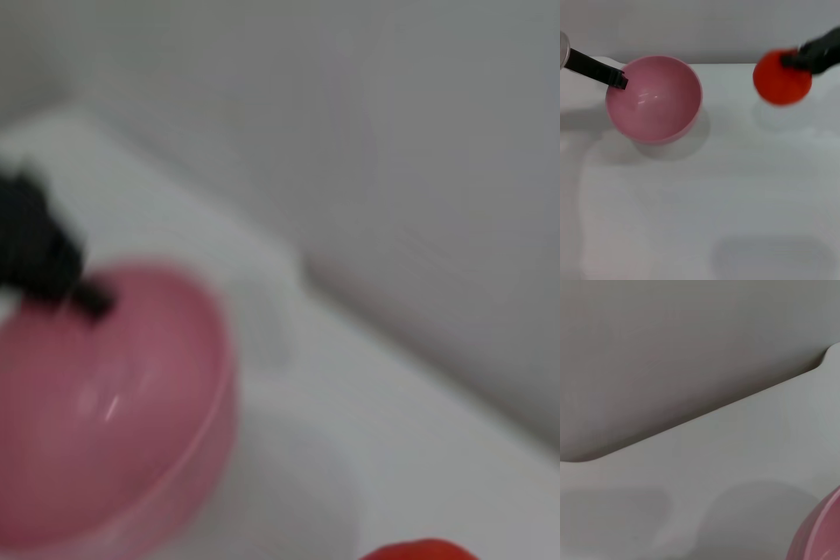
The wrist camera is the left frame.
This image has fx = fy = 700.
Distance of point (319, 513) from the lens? Maybe 43.8 centimeters.
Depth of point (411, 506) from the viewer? 43.8 centimeters or so.
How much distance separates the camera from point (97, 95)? It's about 72.6 centimeters away.
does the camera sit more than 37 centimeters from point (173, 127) yep
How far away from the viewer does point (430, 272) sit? Point (430, 272) sits about 48.7 centimeters away.
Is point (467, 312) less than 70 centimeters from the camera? yep
